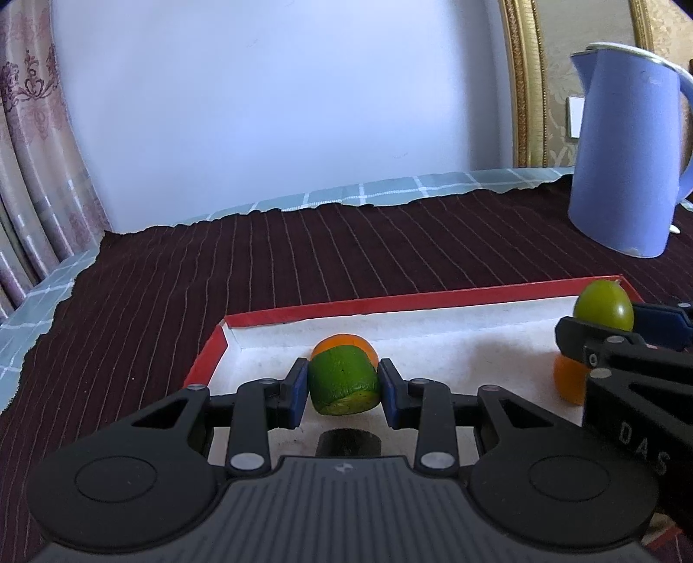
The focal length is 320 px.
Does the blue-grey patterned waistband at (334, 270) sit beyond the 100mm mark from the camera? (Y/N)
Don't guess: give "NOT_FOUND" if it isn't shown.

NOT_FOUND

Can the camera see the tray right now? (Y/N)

Y

